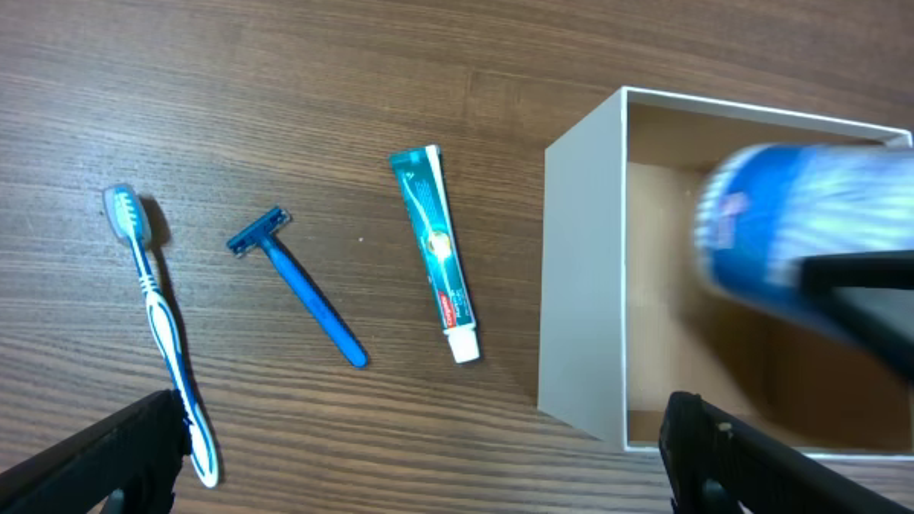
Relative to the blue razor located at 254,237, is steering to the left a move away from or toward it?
toward

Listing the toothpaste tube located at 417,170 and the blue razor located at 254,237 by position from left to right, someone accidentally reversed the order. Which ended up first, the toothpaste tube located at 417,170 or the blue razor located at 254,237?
the toothpaste tube

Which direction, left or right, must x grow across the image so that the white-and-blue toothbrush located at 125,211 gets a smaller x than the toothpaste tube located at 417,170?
right

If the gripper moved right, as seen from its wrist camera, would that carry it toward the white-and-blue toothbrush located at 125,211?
no

